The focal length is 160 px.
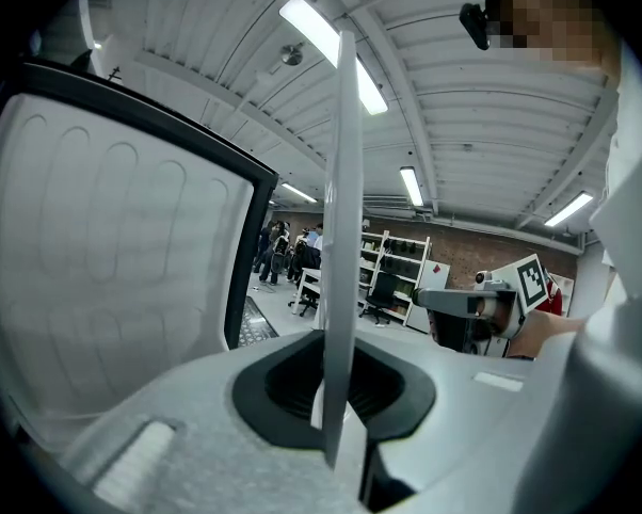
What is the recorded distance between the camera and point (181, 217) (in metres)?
0.158

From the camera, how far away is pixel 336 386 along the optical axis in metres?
0.074

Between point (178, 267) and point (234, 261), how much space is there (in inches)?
3.08

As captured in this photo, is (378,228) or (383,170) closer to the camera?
(383,170)

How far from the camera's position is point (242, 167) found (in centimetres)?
19.7

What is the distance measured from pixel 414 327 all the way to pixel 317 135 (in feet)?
14.828

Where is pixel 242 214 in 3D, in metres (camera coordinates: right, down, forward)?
(-0.116, -0.062, 0.222)

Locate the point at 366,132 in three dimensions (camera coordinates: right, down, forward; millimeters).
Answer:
(680, -1904, 2022)

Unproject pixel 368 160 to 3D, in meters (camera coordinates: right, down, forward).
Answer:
(0.910, -1.876, 2.747)

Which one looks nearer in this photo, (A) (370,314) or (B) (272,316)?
(B) (272,316)

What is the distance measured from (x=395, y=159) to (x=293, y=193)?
3251 mm

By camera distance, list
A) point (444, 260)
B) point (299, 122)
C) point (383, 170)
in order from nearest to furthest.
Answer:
point (299, 122) → point (383, 170) → point (444, 260)

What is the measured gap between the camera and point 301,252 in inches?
120.61

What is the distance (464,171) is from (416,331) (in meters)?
3.431

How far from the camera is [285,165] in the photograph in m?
3.759

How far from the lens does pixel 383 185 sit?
140.00 inches

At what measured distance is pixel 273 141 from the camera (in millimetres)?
2725

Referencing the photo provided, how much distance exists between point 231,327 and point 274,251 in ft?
11.280

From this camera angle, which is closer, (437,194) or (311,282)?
(311,282)

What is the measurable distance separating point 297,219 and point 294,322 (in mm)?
3626

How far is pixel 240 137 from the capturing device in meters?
2.675

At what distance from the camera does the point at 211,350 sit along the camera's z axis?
21.2 centimetres

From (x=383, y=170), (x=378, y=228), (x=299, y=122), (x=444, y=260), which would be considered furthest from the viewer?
(x=378, y=228)
